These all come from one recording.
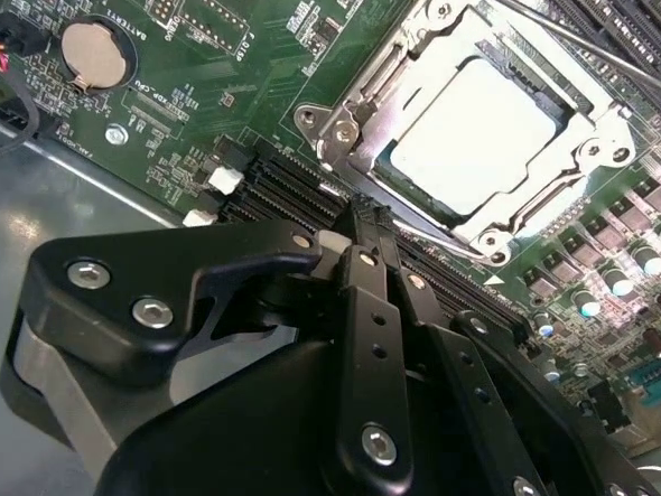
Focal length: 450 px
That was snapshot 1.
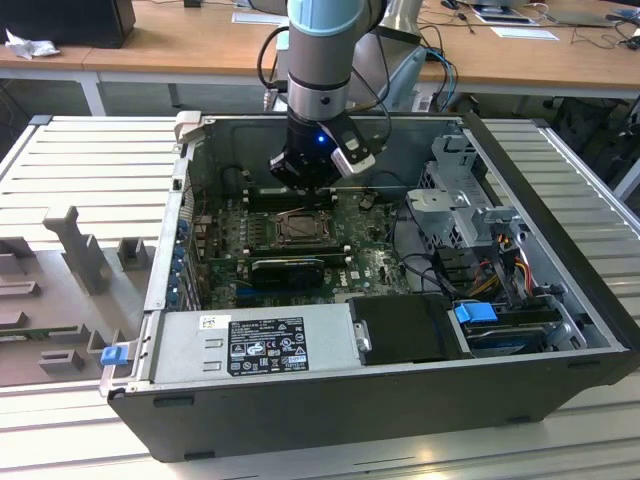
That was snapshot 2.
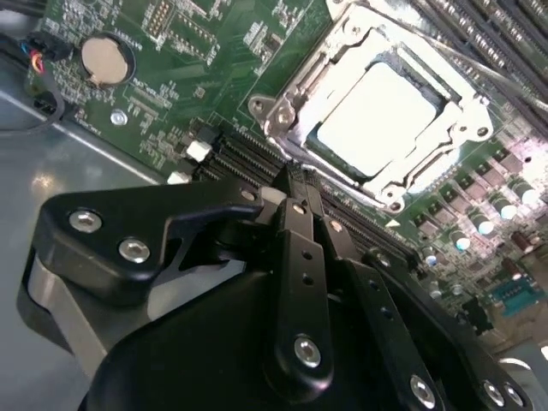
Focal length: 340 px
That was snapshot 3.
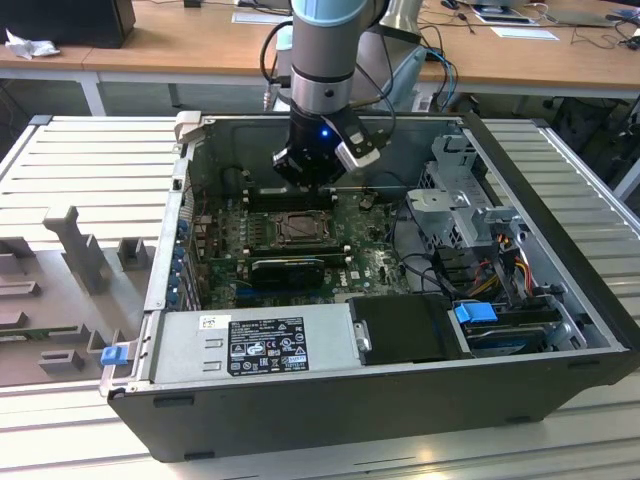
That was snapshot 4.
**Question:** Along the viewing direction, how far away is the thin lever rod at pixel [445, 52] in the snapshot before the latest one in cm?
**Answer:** Its depth is about 14.3 cm.

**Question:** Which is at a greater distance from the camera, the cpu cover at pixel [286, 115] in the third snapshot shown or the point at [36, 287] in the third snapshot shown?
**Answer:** The farther one is the cpu cover at pixel [286, 115] in the third snapshot shown.

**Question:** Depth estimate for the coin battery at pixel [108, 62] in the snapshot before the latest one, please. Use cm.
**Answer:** I'd estimate 14.7 cm.

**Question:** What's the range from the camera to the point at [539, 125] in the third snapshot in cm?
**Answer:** That's 15.8 cm.

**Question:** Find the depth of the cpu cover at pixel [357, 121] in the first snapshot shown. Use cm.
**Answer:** About 14.7 cm from the camera.

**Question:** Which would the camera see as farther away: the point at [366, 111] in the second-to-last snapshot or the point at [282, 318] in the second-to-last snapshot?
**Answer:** Looks like the point at [366, 111] in the second-to-last snapshot.

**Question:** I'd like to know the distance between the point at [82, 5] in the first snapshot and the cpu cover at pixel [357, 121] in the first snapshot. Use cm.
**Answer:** Around 9.2 cm, point to point.

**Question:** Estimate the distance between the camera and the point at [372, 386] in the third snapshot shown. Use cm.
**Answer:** About 6.8 cm from the camera.

